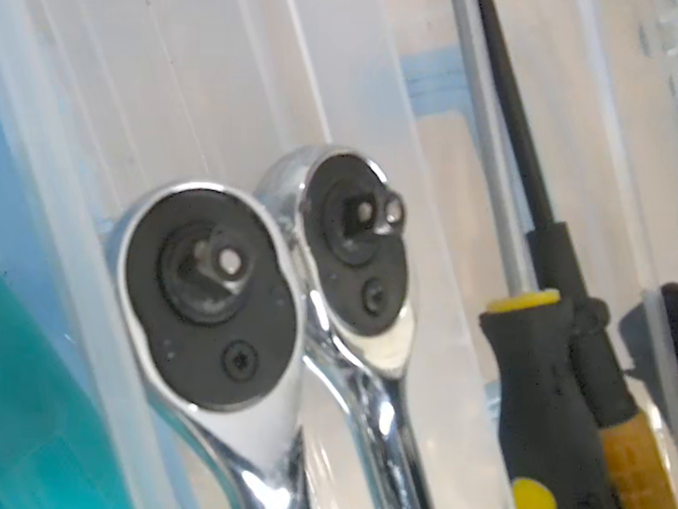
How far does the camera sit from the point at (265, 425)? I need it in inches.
about 3.5in
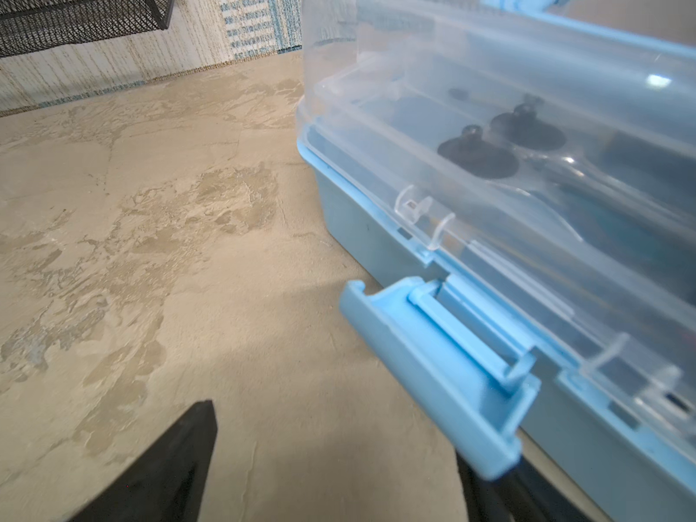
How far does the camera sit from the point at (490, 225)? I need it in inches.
about 3.9in
